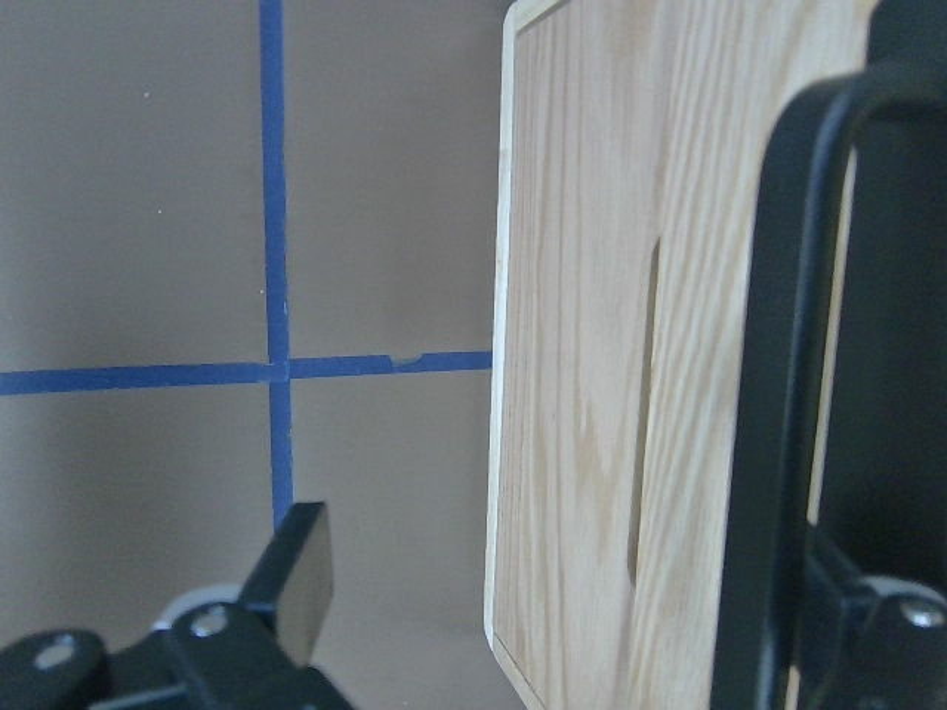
Side of the bar at x=777, y=414 with respect to the end effector: left or right?
right
Camera-to-bar at x=777, y=414 range?
approx. 4.7 inches
In the gripper's own coordinates, how far up or down is the bar at x=777, y=414 from its approach axis?
up by 1.4 inches
